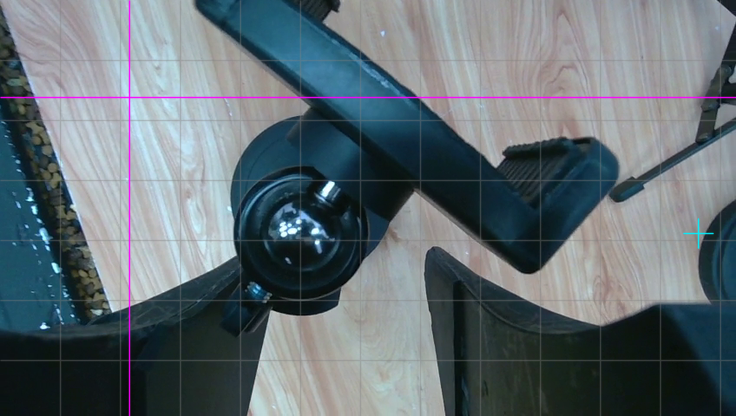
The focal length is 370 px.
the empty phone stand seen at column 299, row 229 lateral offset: left by 1 centimetre
